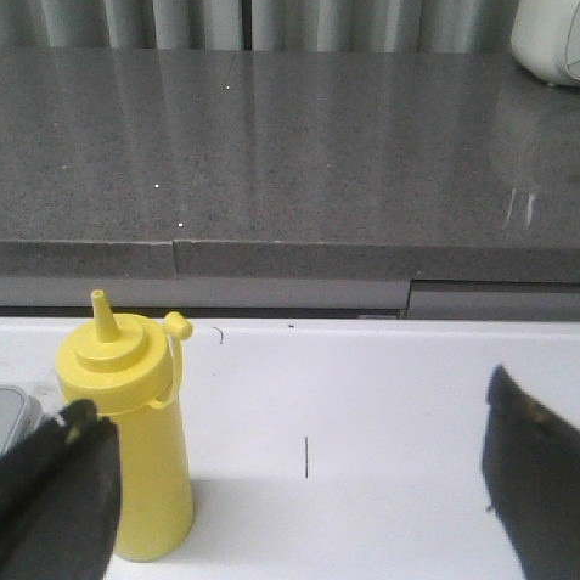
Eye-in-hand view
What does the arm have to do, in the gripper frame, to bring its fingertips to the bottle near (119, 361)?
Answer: 8.9 centimetres left; 7.9 centimetres down; 17.3 centimetres forward.
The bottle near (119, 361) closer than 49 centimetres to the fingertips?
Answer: Yes.
